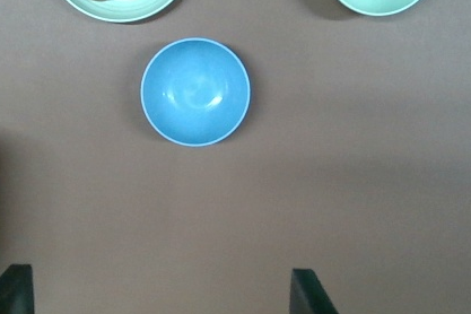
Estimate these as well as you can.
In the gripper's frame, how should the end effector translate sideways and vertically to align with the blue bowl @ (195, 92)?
right 1.8cm; up 7.1cm

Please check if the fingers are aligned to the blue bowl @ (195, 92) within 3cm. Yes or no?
no

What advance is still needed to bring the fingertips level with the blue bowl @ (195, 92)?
43.3cm

